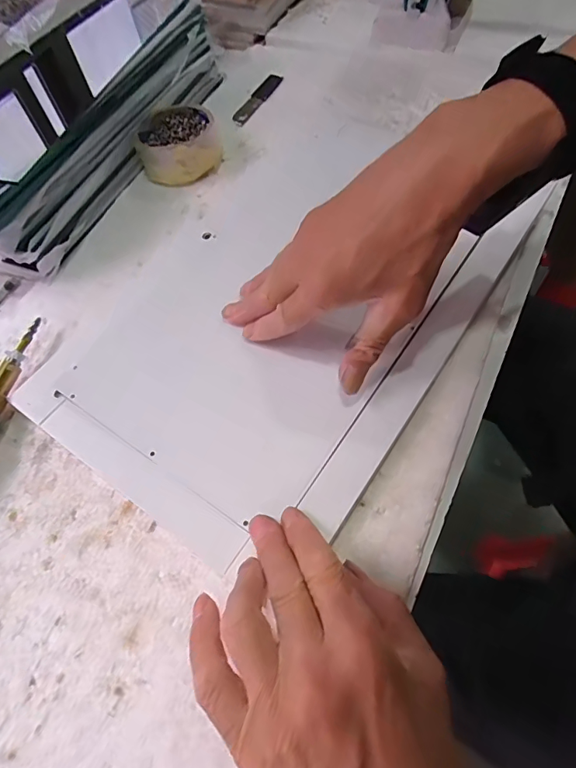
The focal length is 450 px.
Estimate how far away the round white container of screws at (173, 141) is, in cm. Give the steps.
Endpoints: (135, 146), (222, 146)
Real size ~ 9.2 cm
Size in pixels = 222 - 135 = 87 px
Distance from the camera = focal length * real size / size in pixels = 450 * 9.2 / 87 = 47.6 cm
